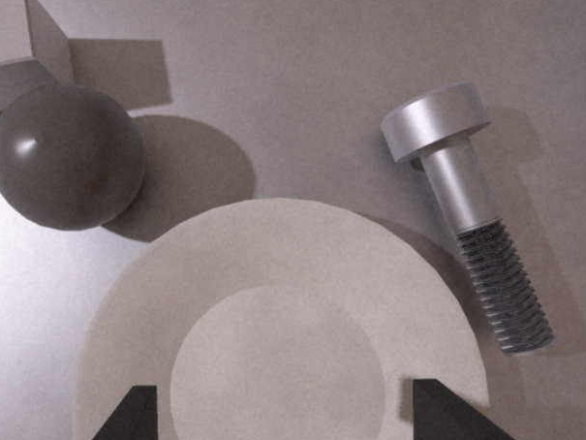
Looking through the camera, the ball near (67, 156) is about fifteen centimetres away.
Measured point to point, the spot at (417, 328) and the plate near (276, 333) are six centimetres apart.
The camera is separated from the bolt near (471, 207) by nineteen centimetres.
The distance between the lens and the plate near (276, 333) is twenty centimetres.
